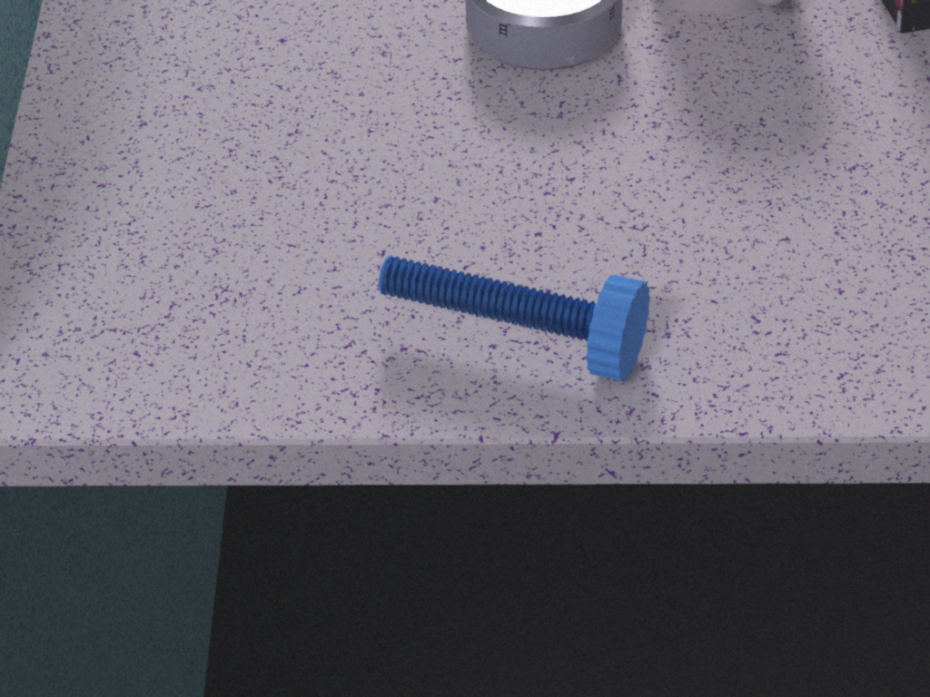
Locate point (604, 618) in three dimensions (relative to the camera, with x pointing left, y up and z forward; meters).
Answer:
(-0.118, -0.228, 2.323)

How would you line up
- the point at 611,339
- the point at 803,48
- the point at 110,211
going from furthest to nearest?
the point at 803,48, the point at 110,211, the point at 611,339

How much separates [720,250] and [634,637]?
0.99 m

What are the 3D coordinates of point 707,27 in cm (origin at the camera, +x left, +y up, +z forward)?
(-13.2, 17.5, 150.0)

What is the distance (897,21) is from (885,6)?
19 mm

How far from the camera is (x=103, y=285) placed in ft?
4.42

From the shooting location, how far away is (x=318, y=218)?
54.48 inches

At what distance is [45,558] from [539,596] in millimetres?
867

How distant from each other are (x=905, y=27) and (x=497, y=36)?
8.79 inches

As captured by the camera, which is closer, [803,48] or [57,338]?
[57,338]

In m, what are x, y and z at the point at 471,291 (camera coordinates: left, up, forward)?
(-0.003, 0.027, 1.294)

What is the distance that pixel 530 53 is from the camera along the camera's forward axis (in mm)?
1462

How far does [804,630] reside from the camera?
7.573ft

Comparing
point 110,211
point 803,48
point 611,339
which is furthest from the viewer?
point 803,48

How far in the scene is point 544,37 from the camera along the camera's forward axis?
4.772 ft

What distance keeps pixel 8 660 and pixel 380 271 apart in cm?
30.4

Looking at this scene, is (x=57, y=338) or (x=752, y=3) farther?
(x=752, y=3)

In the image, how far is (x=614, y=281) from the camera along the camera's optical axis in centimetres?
127.3

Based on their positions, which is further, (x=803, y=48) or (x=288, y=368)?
(x=803, y=48)

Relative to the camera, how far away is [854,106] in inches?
56.86

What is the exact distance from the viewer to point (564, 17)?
1451 millimetres

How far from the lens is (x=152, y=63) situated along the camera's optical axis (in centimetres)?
148.6

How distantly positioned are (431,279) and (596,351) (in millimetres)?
90
